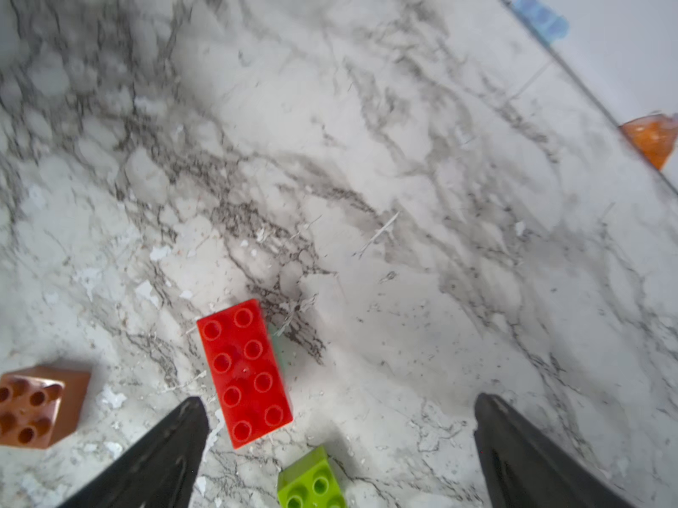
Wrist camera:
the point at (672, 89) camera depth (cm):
24.5
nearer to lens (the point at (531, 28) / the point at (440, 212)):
point at (440, 212)
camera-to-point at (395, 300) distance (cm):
20.6
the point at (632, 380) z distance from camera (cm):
22.7
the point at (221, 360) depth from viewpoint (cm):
14.5
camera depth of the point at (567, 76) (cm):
26.7
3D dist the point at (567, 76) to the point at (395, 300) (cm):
26.0
